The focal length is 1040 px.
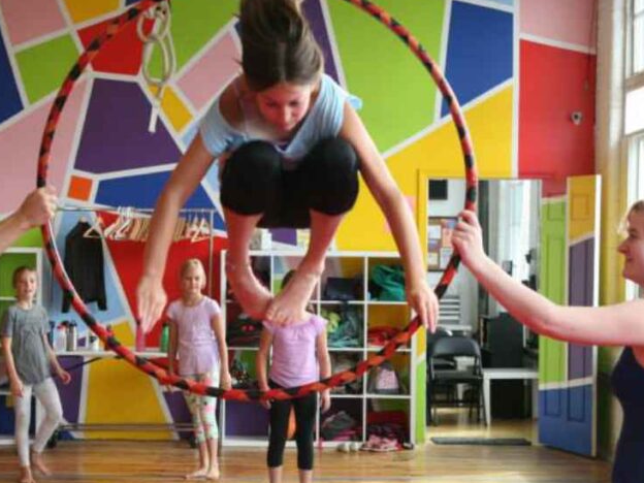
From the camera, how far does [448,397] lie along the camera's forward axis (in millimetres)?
10160

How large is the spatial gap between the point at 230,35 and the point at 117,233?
175 cm

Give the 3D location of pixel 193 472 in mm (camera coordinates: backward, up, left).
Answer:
(-6768, -1524, 848)

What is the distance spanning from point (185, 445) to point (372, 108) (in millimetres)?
2970

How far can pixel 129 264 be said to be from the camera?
26.5 feet

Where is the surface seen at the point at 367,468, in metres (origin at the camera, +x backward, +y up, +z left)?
(-7.11, -1.56, -0.32)

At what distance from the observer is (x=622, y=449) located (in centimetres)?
255

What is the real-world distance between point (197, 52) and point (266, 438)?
3053mm

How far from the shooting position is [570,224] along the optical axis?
801 centimetres

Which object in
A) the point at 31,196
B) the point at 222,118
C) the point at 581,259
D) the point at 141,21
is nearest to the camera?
the point at 31,196

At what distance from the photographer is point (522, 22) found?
8.22 m

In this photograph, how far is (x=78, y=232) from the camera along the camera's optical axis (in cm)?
781

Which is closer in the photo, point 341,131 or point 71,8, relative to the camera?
point 341,131

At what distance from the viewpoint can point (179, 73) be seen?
8.00 meters

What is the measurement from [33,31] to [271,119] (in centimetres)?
587

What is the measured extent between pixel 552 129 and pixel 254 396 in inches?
229

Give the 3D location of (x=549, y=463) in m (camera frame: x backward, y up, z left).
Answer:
(-7.42, -1.59, -1.62)

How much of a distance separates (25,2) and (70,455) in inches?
137

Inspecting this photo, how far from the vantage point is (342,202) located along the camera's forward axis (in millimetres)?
2918

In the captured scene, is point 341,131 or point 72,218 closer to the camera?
point 341,131

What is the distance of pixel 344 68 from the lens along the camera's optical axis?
812 centimetres

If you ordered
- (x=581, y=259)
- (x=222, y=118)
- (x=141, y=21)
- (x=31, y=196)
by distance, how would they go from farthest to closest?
1. (x=581, y=259)
2. (x=141, y=21)
3. (x=222, y=118)
4. (x=31, y=196)
